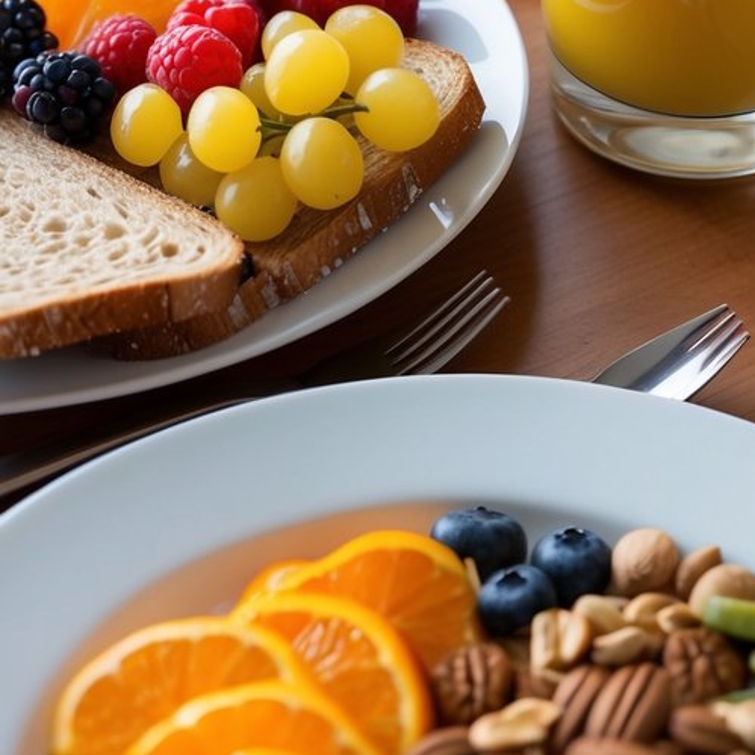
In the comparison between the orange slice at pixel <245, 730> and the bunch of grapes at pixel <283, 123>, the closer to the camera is the orange slice.
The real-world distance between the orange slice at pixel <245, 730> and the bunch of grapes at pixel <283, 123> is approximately 0.172 metres.
